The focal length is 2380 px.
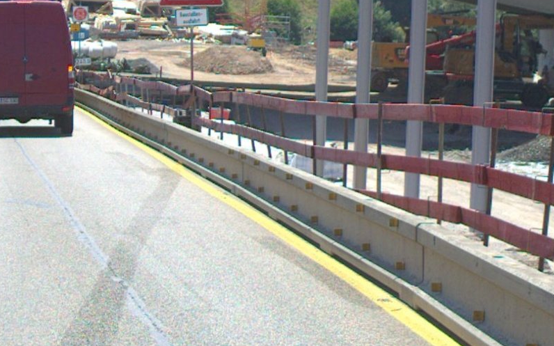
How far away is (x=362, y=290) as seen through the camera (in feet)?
52.0

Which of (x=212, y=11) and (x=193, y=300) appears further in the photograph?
(x=212, y=11)

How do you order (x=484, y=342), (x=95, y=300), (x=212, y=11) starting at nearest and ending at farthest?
(x=484, y=342) < (x=95, y=300) < (x=212, y=11)

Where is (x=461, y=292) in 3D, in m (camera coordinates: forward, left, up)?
(13.69, -1.05, -0.68)

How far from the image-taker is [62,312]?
14526 millimetres

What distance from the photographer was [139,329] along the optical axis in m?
13.4

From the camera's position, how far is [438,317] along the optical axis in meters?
14.4

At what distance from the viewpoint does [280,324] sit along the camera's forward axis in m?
13.8

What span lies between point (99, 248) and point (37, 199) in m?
6.33

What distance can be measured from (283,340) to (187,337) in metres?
0.53

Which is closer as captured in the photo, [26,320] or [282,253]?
[26,320]

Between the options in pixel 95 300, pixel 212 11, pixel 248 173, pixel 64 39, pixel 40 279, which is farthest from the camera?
pixel 64 39

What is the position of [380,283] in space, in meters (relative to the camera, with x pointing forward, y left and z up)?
(16.40, -0.70, -0.75)

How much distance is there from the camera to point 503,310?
1260 centimetres

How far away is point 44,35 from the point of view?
4585 centimetres

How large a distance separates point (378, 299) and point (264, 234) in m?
5.53

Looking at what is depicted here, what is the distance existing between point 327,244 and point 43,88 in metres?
26.8

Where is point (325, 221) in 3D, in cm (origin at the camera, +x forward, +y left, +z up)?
(2058, -42, -41)

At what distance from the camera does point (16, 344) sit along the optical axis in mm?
12620

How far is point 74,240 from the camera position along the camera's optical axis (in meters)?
19.9

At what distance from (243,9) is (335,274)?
25764 millimetres

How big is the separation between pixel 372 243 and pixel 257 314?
3.68 m

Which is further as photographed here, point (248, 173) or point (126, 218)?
point (248, 173)
